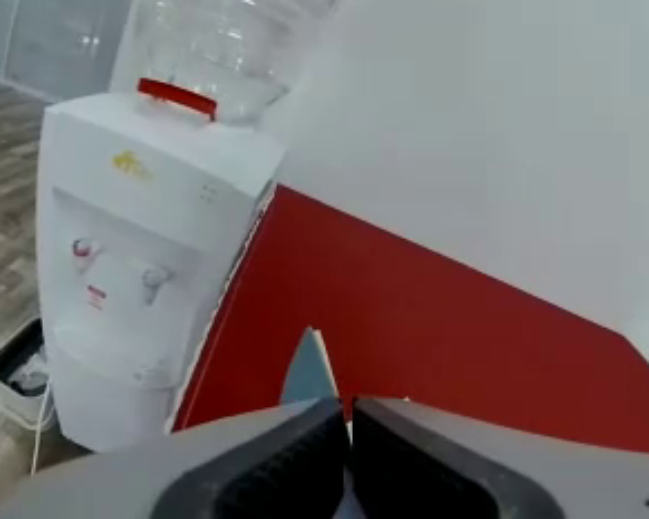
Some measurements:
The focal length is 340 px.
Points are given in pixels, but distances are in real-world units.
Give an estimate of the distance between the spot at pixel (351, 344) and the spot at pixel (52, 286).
~0.479 m
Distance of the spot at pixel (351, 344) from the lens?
~0.367 m
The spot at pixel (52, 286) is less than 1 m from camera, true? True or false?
true
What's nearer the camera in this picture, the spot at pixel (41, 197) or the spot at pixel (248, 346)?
the spot at pixel (248, 346)
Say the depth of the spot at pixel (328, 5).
~0.392 m
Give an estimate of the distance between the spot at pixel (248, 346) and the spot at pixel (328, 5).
~0.445 m
